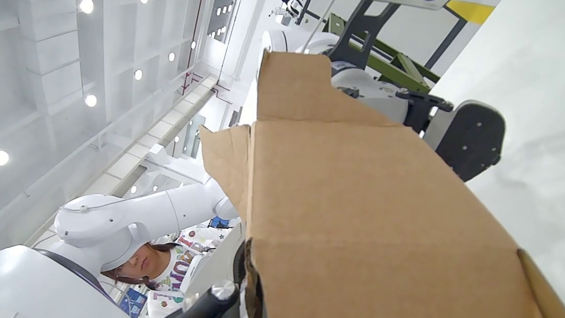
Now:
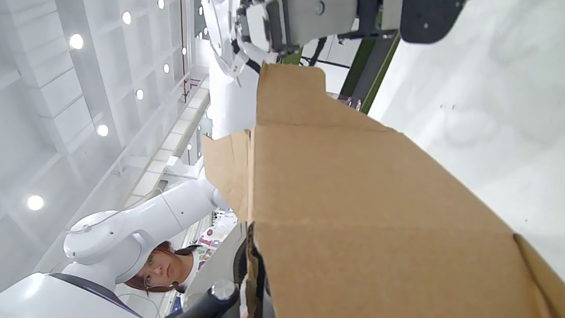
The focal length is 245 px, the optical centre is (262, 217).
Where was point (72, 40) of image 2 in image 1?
[83, 3]
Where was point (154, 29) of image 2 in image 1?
[169, 15]
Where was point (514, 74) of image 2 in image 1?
[515, 170]
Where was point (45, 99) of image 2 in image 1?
[38, 54]
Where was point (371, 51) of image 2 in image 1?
hidden
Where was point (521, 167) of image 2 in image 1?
hidden
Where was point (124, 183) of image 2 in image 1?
[100, 159]
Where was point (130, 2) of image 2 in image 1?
out of view
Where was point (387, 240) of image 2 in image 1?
moved
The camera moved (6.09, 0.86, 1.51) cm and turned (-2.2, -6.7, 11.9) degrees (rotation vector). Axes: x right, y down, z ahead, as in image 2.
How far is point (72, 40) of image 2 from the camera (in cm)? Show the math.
Match in image 1: (83, 3)
Lens distortion: too large to triangulate
Depth by eye ~ 366.0 cm
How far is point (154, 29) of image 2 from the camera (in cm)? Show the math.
Match in image 1: (169, 15)
Lens distortion: too large to triangulate
Depth by eye ~ 501.9 cm
